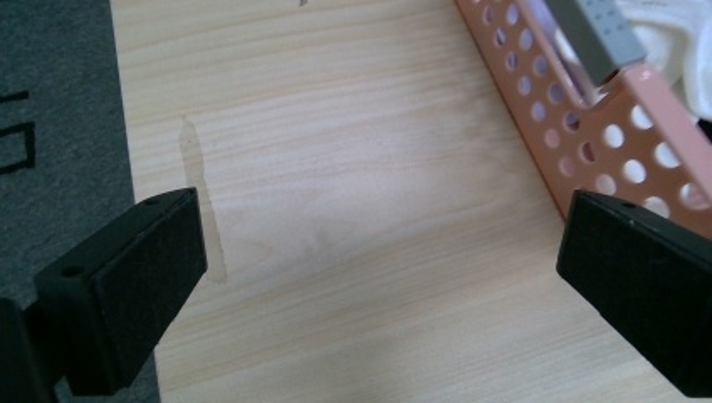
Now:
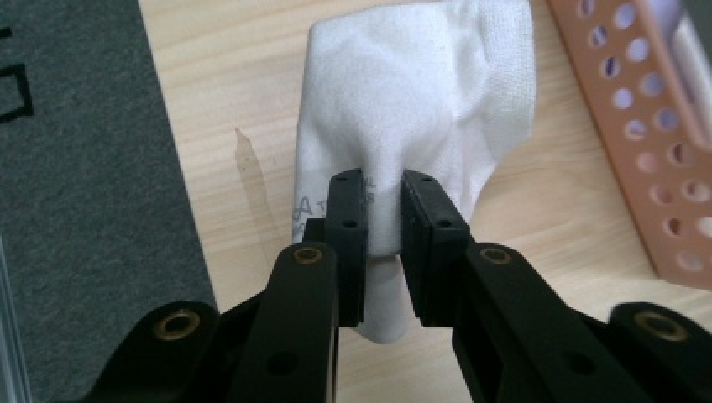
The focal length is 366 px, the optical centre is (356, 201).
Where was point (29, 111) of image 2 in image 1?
[31, 164]
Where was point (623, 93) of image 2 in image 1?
[524, 79]
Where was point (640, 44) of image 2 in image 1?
[526, 34]
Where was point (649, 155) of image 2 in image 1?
[551, 130]
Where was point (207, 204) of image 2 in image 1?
[148, 179]
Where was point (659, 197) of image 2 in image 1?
[565, 168]
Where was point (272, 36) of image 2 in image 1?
[224, 42]
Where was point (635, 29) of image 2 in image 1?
[521, 22]
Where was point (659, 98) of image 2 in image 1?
[547, 74]
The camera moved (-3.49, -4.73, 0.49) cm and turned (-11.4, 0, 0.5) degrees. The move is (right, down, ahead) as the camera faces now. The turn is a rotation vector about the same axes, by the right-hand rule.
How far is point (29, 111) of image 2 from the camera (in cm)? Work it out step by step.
Same point in image 1: (31, 164)
Lens distortion: small
With the camera's turn undone = (31, 164) rotated by (11.4, 0, -0.5) degrees = (17, 91)
Disparity in y = 91 - 111 = -20 px
Pixels from centre = 91 - 201 = -110 px
Depth = (focal length × move down - pixels from centre × move ahead) / disparity = (366 × (-4.73) - (-110) × 0.49) / (-20) = (-1731.18 - (-53.9)) / (-20) = -1677.28 / (-20) = 83.9 cm
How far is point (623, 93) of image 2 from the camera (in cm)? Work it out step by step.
Same point in image 1: (524, 79)
Lens distortion: small
With the camera's turn undone = (524, 79) rotated by (11.4, 0, -0.5) degrees = (538, -11)
Disparity in y = -11 - 93 = -104 px
Pixels from centre = -11 - 201 = -212 px
Depth = (focal length × move down - pixels from centre × move ahead) / disparity = (366 × (-4.73) - (-212) × 0.49) / (-104) = (-1731.18 - (-103.88)) / (-104) = -1627.3 / (-104) = 15.6 cm
